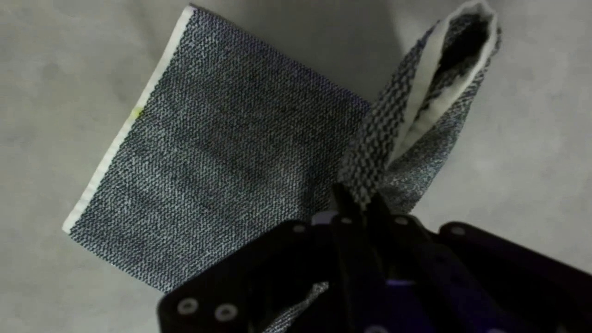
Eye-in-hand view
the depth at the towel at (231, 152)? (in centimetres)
29.4
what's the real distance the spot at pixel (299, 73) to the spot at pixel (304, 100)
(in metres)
0.023
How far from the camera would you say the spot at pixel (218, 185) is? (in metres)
0.296
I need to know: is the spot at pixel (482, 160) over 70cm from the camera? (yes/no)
no
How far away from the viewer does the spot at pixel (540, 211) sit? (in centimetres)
33.9
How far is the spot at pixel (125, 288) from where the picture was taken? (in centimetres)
31.1
